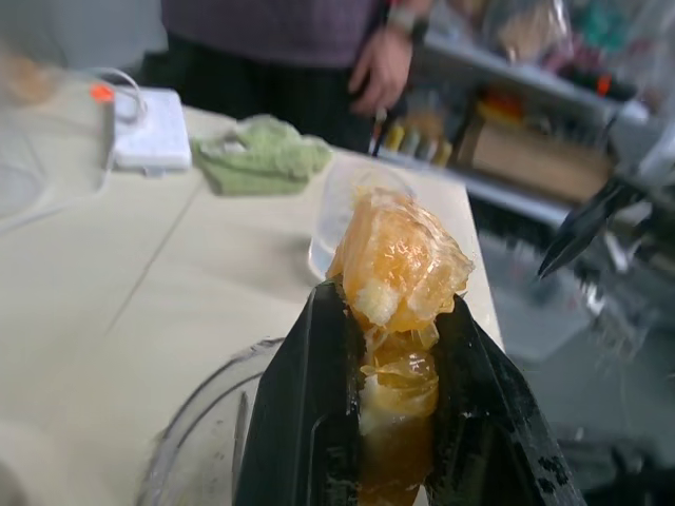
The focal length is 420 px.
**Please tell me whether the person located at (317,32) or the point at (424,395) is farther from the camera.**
That would be the person located at (317,32).

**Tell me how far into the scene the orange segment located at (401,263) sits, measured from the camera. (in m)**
0.07m, roughly.

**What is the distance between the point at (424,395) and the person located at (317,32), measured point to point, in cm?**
It comes to 69cm.

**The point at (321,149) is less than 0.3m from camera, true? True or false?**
false

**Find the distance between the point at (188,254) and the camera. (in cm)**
It's 45cm away.

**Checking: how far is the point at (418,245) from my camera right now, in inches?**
Approximately 3in.

